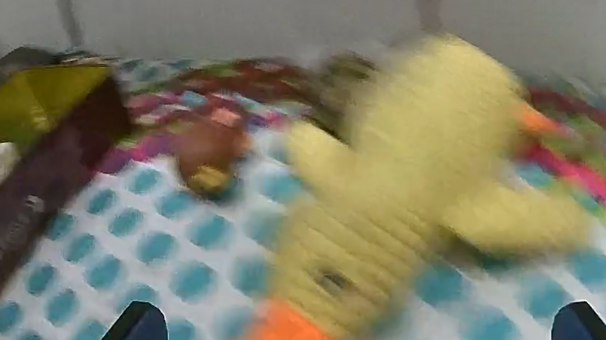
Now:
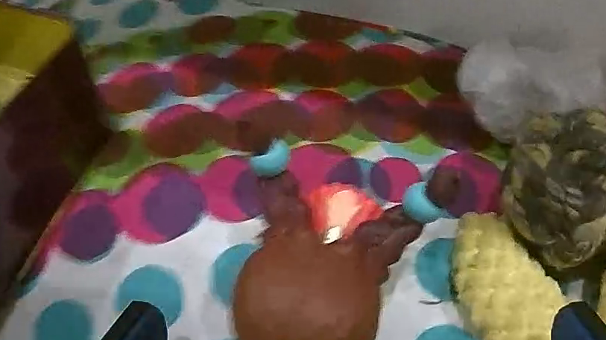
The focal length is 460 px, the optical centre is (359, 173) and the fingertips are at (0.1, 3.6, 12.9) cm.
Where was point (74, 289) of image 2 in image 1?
[110, 185]
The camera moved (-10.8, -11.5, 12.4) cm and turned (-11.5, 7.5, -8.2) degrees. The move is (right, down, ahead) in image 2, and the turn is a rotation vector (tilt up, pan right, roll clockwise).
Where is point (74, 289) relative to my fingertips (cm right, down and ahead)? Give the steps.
Same point in image 1: (110, 185)
Lens distortion: too large to triangulate
Depth: about 13.4 cm
Right of the camera: about -9.9 cm
Down from the camera: about 4.0 cm
Offset = (right, down, depth) - fingertips = (-9.9, 4.0, 13.4) - (0.1, 3.6, 12.9) = (-10.0, 0.4, 0.5) cm
Between the fingers? no
